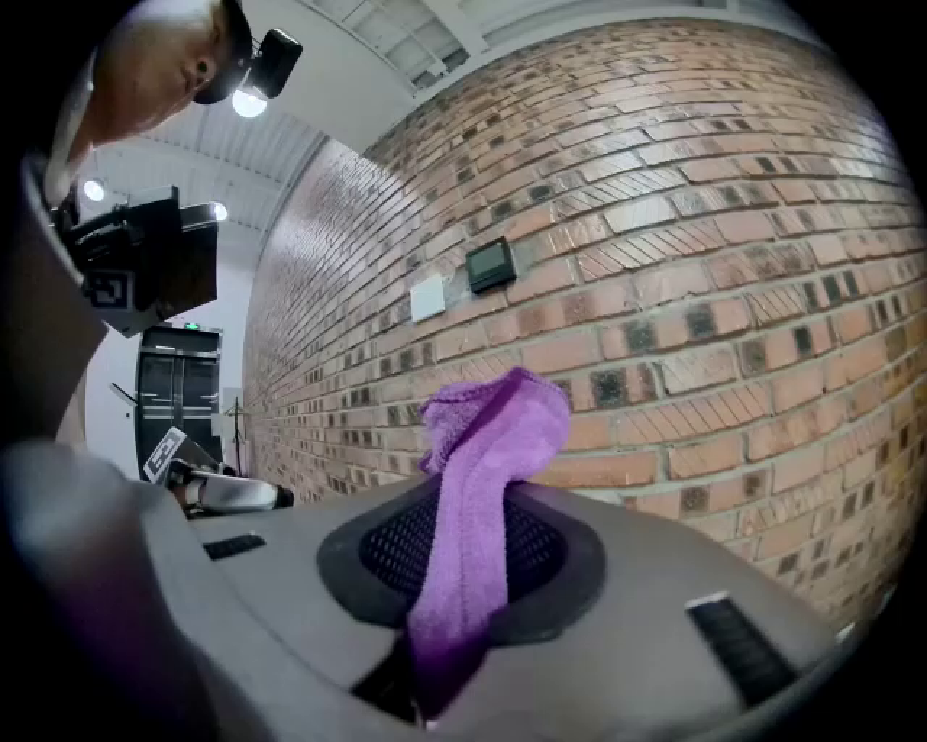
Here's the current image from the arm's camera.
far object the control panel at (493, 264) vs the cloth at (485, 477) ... the control panel
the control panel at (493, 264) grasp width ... 0.09 m
